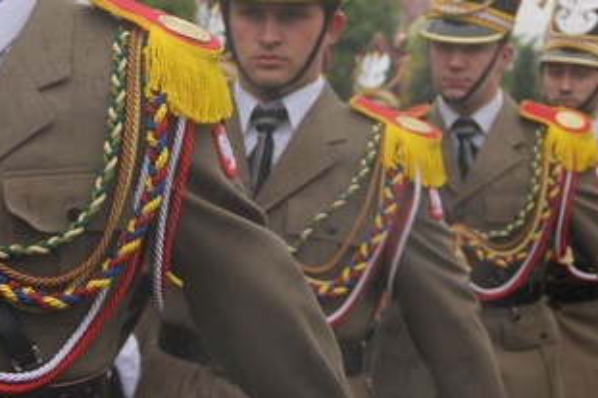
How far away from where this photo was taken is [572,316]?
627cm

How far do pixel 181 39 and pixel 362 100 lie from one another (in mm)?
1899

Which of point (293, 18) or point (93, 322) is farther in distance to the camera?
point (293, 18)

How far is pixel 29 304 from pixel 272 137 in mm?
1961

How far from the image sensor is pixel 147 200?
2.68 m

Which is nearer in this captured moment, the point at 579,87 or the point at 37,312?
the point at 37,312

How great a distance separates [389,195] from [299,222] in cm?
29

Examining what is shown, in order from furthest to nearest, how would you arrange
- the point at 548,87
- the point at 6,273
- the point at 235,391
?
the point at 548,87
the point at 235,391
the point at 6,273

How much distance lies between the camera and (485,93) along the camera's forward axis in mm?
5685

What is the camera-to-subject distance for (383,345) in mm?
5439

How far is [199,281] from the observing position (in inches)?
111

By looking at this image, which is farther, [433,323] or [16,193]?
[433,323]

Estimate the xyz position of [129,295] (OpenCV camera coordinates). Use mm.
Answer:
(-343, 194, 2821)

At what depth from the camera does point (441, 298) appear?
424 cm

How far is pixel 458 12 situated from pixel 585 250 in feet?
3.59

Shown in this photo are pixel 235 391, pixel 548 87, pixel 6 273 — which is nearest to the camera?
pixel 6 273

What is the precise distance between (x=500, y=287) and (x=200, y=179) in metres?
2.96

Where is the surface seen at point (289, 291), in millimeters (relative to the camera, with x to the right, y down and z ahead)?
(-20, 181, 2763)

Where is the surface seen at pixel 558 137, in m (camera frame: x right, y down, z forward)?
(1.03, -0.25, 5.56)

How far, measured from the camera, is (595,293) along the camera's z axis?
6.35 meters

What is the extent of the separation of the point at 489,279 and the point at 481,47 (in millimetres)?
940

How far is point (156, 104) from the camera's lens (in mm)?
2701

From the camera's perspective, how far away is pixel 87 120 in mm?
2659
